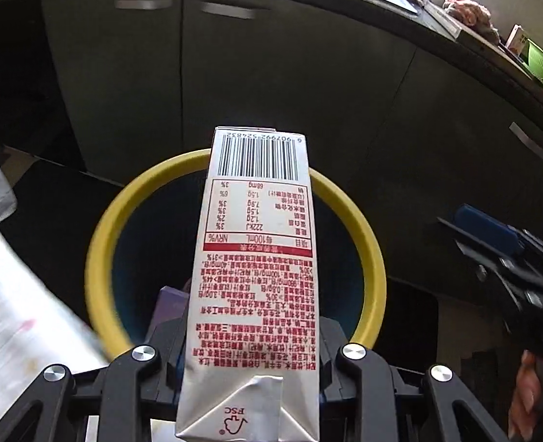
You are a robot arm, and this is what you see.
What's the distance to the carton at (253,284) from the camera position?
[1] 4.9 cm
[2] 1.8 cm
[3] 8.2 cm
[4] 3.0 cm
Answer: [3]
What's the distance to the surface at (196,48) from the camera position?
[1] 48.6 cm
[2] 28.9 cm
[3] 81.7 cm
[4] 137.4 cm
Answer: [1]
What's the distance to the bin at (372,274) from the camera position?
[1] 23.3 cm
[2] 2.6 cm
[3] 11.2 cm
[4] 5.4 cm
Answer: [1]
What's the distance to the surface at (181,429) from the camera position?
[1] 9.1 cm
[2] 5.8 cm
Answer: [2]
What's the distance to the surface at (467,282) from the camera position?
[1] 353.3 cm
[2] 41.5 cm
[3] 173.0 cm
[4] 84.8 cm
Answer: [4]
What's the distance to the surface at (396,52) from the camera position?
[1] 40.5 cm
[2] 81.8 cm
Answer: [1]
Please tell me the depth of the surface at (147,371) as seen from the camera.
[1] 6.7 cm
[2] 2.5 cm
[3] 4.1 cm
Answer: [1]
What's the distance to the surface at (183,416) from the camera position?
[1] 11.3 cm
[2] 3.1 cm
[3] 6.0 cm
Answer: [3]
